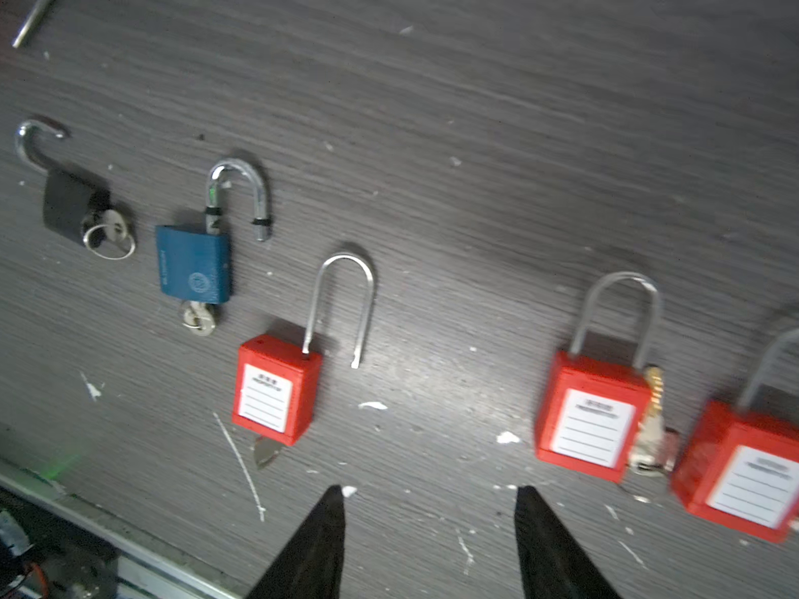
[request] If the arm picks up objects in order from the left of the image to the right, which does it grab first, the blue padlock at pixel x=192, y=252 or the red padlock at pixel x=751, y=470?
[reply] the blue padlock
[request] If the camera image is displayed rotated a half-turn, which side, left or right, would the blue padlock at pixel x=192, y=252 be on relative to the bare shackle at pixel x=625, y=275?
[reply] right
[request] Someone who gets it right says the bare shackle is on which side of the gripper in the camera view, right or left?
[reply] right
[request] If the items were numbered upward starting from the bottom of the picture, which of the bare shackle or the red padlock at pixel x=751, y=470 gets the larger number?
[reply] the bare shackle
